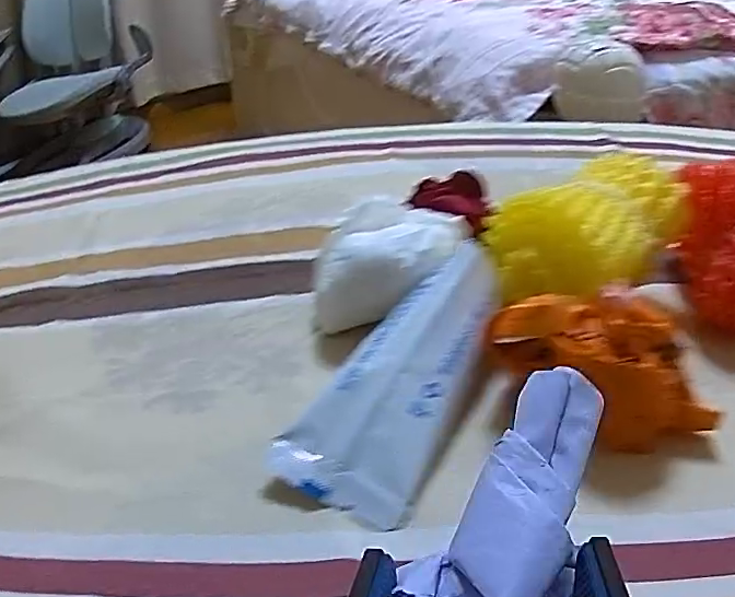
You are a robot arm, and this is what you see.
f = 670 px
**what depth is point (429,439) at
Report lengths in mm. Tell me briefly.**
Roughly 180 millimeters from the viewpoint.

**Can you tell how far point (572,588) is from the camera? Report lengths in mm. Tell me briefly.**
Looks like 104 millimeters.

**Of point (537,580) and point (549,108), is the latter farther from the camera? Write 1 for yes and 0 for no.**
1

**Check which of point (561,362) and point (649,243) is farther from the camera. Answer in a sentence.**
Point (649,243) lies farther out.

**how far away is point (349,490) from the camera in this shot
Report lengths in mm. Answer in a sentence.**
That's 175 millimeters.

